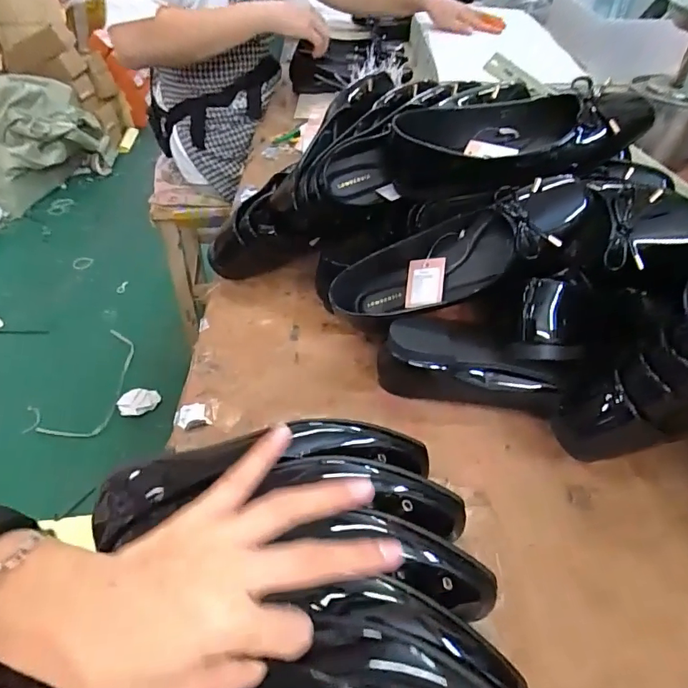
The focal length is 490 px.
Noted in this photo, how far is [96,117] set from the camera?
2.321m

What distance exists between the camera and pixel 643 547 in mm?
389

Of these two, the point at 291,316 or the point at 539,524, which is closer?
the point at 539,524

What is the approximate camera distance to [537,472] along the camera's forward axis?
0.439 metres

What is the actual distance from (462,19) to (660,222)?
2.839 ft

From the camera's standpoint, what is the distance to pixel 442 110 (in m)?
0.515

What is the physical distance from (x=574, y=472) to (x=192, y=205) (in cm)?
96.3

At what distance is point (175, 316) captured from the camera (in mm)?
1669

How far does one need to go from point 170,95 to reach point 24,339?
40.09 inches

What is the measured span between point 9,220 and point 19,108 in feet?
1.588

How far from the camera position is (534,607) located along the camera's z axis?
0.361m

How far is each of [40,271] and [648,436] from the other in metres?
1.926

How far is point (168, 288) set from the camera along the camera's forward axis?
5.634 feet

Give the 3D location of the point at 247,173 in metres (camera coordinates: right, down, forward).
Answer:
(-0.170, -0.300, 0.869)

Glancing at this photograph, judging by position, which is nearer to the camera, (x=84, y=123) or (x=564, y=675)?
(x=564, y=675)

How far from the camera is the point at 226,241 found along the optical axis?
1.894ft

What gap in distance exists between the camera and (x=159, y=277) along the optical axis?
1.768m

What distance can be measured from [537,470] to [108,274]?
1708 millimetres

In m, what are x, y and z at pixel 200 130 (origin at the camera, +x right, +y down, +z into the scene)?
(-0.295, -0.439, 1.013)

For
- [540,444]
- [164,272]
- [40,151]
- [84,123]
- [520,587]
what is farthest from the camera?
[84,123]

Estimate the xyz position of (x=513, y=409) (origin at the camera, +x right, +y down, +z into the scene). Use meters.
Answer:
(0.163, 0.063, 0.475)

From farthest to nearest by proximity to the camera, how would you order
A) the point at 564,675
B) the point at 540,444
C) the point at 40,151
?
1. the point at 40,151
2. the point at 540,444
3. the point at 564,675

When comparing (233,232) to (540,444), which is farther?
(233,232)
